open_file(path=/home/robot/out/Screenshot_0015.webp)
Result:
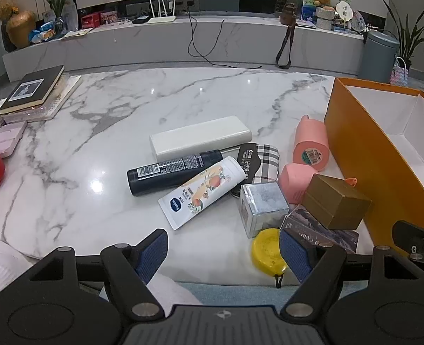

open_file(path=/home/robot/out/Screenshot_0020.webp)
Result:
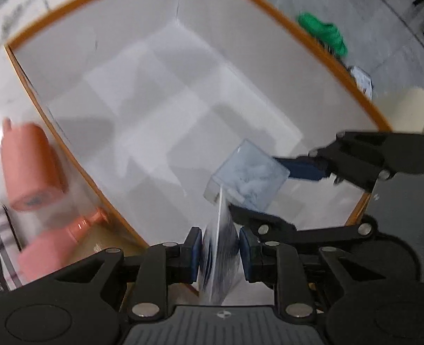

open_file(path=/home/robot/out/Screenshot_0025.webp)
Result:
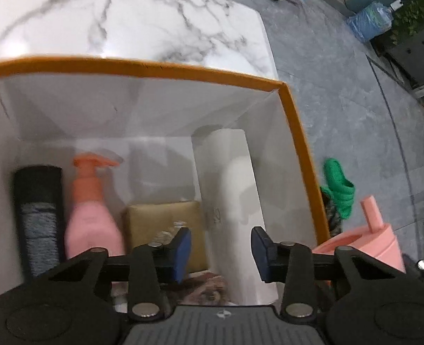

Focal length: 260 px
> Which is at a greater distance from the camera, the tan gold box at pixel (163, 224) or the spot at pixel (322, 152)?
The spot at pixel (322, 152)
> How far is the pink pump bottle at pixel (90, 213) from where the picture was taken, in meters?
0.173 meters
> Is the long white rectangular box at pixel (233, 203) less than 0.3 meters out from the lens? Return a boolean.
True
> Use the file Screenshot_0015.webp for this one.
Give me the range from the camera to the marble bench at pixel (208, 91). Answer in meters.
0.575 meters
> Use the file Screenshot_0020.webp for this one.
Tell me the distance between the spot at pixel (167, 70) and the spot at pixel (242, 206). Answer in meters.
0.197 meters
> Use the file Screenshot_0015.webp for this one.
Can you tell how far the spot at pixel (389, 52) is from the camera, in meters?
1.309 meters
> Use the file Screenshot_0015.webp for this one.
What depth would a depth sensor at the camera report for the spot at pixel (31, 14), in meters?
1.585 meters
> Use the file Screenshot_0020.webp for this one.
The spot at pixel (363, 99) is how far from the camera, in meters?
0.203 meters
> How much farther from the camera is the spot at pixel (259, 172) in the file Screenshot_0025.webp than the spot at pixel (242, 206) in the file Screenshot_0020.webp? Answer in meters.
0.055 meters
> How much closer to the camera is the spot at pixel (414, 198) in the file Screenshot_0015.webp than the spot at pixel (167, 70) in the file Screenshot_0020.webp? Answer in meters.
0.082 meters
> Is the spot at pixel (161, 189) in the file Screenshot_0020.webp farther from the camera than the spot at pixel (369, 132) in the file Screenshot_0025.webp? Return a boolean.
False
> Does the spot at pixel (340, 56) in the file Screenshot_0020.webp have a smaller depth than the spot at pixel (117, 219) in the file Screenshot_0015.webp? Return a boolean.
False
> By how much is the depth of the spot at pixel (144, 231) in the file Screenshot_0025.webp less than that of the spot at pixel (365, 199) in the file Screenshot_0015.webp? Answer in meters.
0.079 meters
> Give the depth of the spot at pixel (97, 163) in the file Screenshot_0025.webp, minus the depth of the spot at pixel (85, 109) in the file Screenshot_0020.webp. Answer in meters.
-0.064 meters
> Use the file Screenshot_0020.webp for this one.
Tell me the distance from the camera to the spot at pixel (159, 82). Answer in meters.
0.286 meters
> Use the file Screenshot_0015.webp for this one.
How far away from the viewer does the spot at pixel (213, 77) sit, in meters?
0.637 meters
